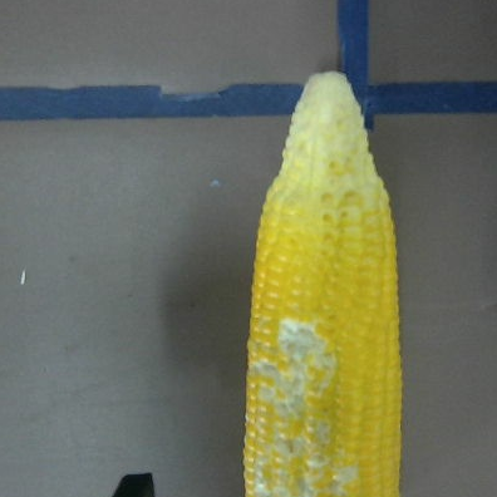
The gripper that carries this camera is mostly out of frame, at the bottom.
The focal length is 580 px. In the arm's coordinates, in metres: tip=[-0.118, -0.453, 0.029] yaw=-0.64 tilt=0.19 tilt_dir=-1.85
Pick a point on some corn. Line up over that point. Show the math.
Corn: at (324, 362)
Spot straight below the gripper: (324, 473)
Offset right in the picture ≈ 0.001 m
Offset up in the picture ≈ 0.033 m
Picture right, in the arm's axes = (cos(yaw), sin(yaw)) = (cos(-0.64), sin(-0.64)) = (0.802, -0.597)
Picture up, in the arm's axes = (-sin(yaw), cos(yaw)) = (0.597, 0.802)
Move = offset right × picture right + offset up × picture up = 0.001 × (0.802, -0.597) + 0.033 × (0.597, 0.802) = (0.021, 0.026) m
New position = tip + move = (-0.118, -0.453) + (0.021, 0.026) = (-0.097, -0.427) m
Distance to move = √(0.021² + 0.026²) = 0.033 m
Lined up already (within 0.02 m)? 0.033 ≥ 0.02, so no
